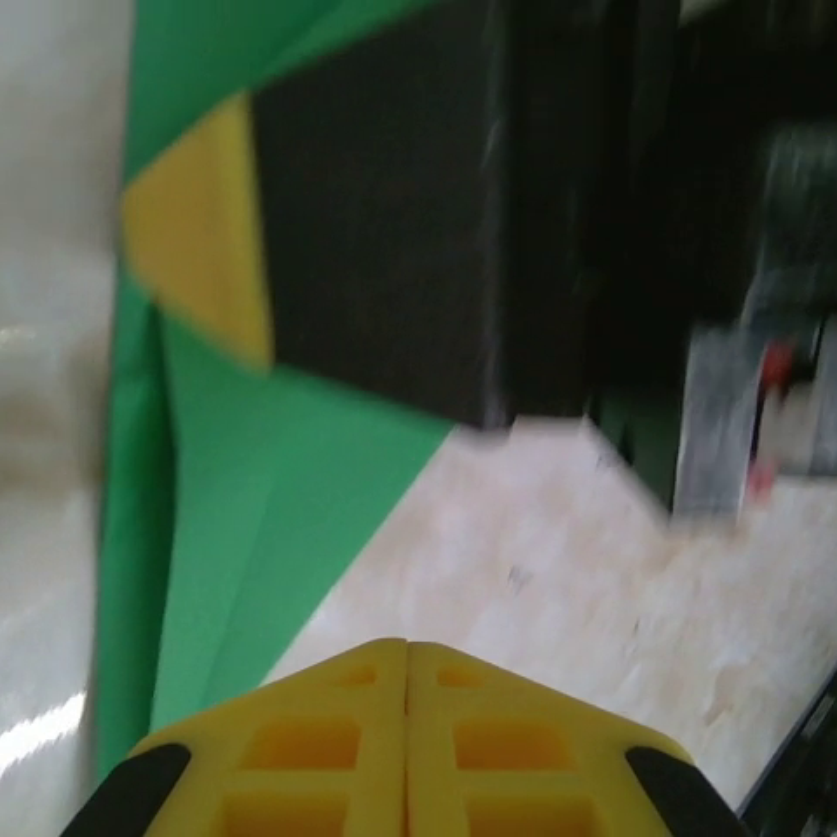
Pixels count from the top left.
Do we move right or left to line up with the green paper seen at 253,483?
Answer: Left
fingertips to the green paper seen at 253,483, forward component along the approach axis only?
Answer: About 5.3 centimeters
